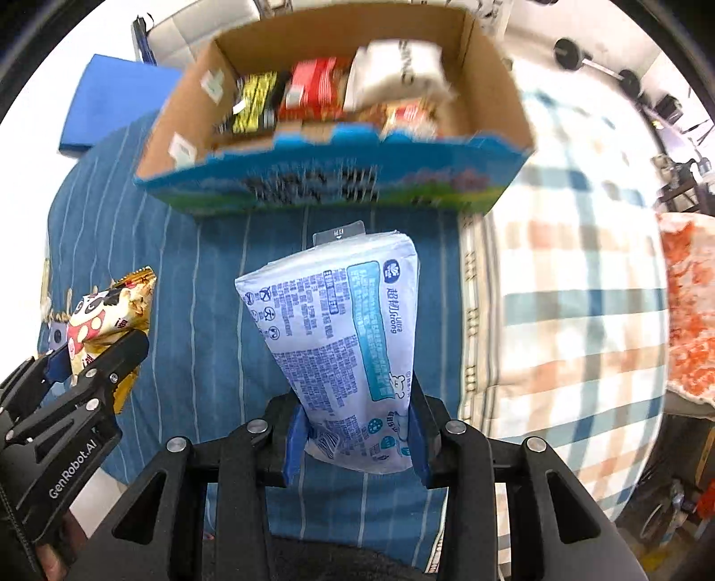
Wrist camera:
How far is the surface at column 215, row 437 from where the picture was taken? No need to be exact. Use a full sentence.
The depth of the surface at column 215, row 437 is 9in.
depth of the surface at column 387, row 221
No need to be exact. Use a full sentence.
From the lens, the surface at column 387, row 221 is about 9in away.
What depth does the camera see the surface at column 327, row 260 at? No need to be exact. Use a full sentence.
Relative to the camera, the surface at column 327, row 260 sits at a depth of 3in.
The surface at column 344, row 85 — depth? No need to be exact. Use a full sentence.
In this image, the depth of the surface at column 344, row 85 is roughly 10in.
